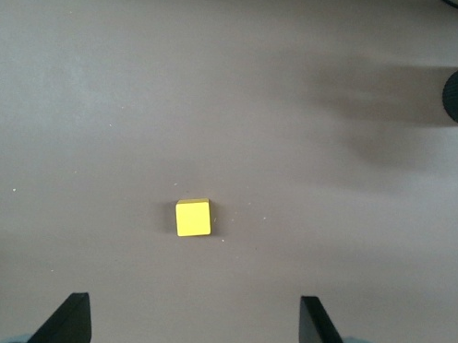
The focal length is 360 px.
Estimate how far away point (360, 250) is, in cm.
59.1
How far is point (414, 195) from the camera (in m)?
0.585
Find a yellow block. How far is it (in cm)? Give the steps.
Position in the image: (194, 223)
Opposite edges: (192, 199), (194, 235)
Size in pixels = √((194 − 192)² + (235 − 199)²) = 36 px
True size ≈ 5.4 cm
Depth = focal length × true size / size in pixels = 360 × 5.4 / 36 = 54.0 cm
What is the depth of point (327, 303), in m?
0.597
